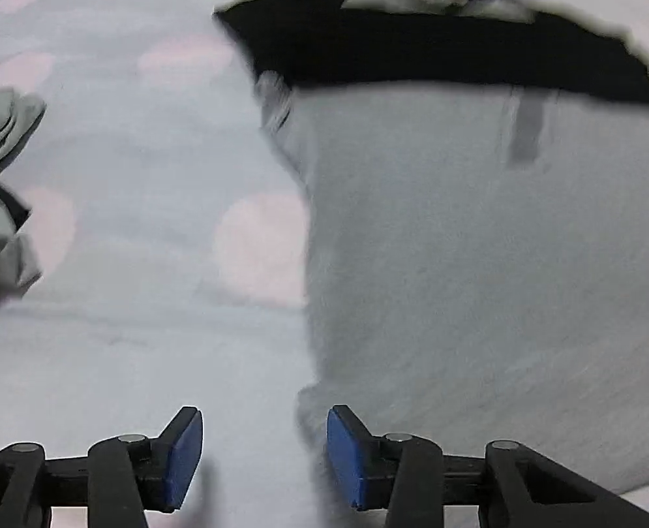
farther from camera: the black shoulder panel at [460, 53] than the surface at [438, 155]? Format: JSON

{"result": true}

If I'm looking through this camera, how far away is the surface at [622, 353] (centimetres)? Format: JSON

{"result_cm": 22.8}

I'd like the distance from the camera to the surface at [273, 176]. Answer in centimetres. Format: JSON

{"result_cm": 26.2}

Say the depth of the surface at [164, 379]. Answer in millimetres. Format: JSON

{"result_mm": 201}

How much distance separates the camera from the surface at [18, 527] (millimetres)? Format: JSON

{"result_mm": 55}

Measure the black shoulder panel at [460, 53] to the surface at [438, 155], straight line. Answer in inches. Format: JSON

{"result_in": 4.6}

